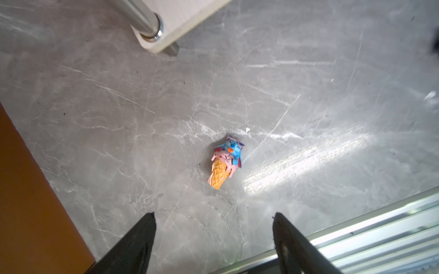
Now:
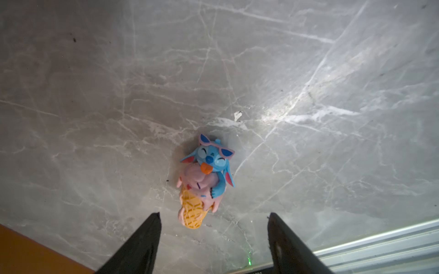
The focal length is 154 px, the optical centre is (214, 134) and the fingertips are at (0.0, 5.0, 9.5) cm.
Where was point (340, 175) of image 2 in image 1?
[299, 175]
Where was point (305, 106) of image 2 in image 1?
[279, 130]
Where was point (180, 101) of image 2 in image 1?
[222, 117]
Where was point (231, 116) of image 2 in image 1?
[244, 129]
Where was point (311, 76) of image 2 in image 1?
[281, 117]
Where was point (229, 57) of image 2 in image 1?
[248, 103]
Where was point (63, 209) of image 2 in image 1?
[114, 178]
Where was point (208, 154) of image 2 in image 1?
[232, 143]
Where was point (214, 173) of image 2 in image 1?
[233, 156]
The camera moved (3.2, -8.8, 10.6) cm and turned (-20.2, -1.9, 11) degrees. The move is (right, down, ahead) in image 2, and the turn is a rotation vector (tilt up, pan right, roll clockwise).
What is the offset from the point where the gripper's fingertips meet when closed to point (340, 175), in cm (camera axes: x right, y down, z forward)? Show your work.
Match in image 1: (299, 175)
Lens distortion: small
Corrected for the turn = (299, 175) rotated by (20.2, 1.9, -11) degrees = (306, 103)
Shift in y = 103 - 175 = -72 px
Pixels from centre = 103 - 134 = -31 px
Depth = (focal length * move down - pixels from centre * move ahead) / shift = (154 * (-8.8) - (-31) * 10.6) / (-72) = (-1355.2 - (-328.6)) / (-72) = -1026.6 / (-72) = 14.3 cm
Right of the camera: about 11.7 cm
Down from the camera: about 3.6 cm
Offset = (right, down, depth) - fingertips = (11.7, 3.6, 14.3) - (0.0, 5.0, 9.5) = (11.7, -1.4, 4.8) cm
If I closed now, would that point be between the fingertips? no
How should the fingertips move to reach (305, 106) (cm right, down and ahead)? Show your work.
Match in image 1: (279, 130)
Lens distortion: small
Corrected for the turn = (279, 130) rotated by (20.2, 1.9, -11) degrees = (284, 58)
Shift in y = 58 - 106 = -48 px
Pixels from centre = 58 - 134 = -76 px
Depth = (focal length * move down - pixels from centre * move ahead) / shift = (154 * (-8.8) - (-76) * 10.6) / (-48) = (-1355.2 - (-805.6)) / (-48) = -549.6 / (-48) = 11.5 cm
Right of the camera: about 6.8 cm
Down from the camera: about -1.9 cm
Offset = (right, down, depth) - fingertips = (6.8, -1.9, 11.5) - (0.0, 5.0, 9.5) = (6.8, -6.9, 2.0) cm
If I closed now, would that point be between the fingertips? no
